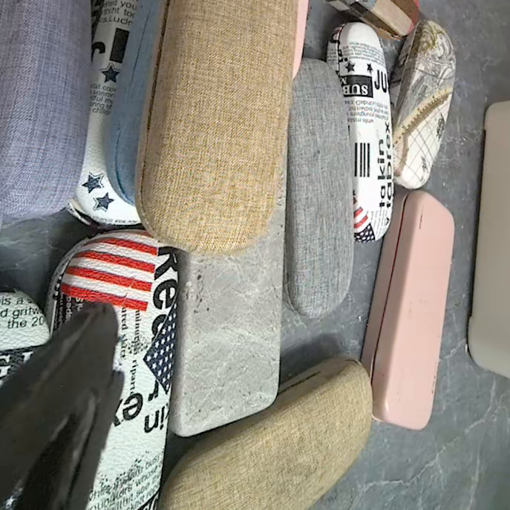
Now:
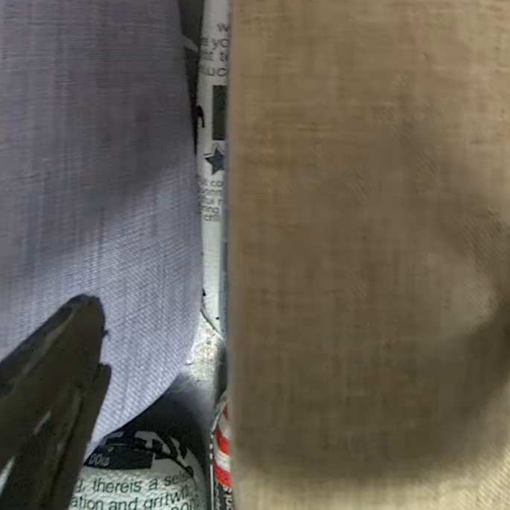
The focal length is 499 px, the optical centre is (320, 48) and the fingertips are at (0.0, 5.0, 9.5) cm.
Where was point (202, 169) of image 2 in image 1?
[97, 77]
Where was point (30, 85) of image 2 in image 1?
out of view
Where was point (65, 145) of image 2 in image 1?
[57, 20]
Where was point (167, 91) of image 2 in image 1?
[88, 21]
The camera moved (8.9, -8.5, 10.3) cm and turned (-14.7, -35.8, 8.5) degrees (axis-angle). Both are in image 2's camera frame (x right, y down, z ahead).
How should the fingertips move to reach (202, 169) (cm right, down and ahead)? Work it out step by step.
Same point in image 1: (97, 77)
Lens distortion: small
Corrected for the turn = (97, 77) rotated by (14.7, 35.8, -8.5) degrees = (420, -46)
Disparity in x = 420 − 202 = 218 px
Pixels from centre = 420 − 320 = 100 px
Depth = (focal length × move right − pixels from centre × move ahead) / disparity = (499 × 8.9 − 100 × 10.3) / 218 = (4441.1 − 1030) / 218 = 3411.1 / 218 = 15.6 cm
Right of the camera ≈ -3.7 cm
Down from the camera ≈ 3.5 cm
Offset = (right, down, depth) − fingertips = (-3.7, 3.5, 15.6) − (0.0, 5.0, 9.5) = (-3.7, -1.5, 6.1) cm
Between the fingers? no
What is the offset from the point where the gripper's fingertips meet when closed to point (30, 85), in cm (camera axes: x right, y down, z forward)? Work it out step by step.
Same point in image 1: out of view, so can't triangulate
Estimated depth ≈ 12.1 cm
Right of the camera = (x − centre x) × depth / focal length = (30 − 320) × 12.1 / 499 = -7.0 cm
Down from the camera = (y − centre y) × depth / focal length = (85 − 48) × 12.1 / 499 = 0.9 cm
Offset = (right, down, depth) − fingertips = (-7.0, 0.9, 12.1) − (0.0, 5.0, 9.5) = (-7.0, -4.1, 2.6) cm
Between the fingers? no
